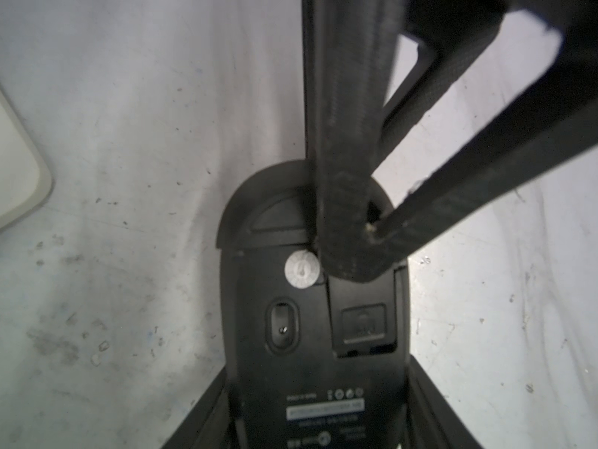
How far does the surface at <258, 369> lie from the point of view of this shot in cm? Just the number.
6.4
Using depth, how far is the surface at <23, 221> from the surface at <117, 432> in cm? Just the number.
7.7
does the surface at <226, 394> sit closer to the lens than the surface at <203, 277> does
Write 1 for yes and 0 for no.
1
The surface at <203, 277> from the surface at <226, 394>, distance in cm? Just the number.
3.9
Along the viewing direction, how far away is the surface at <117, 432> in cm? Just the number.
8.9
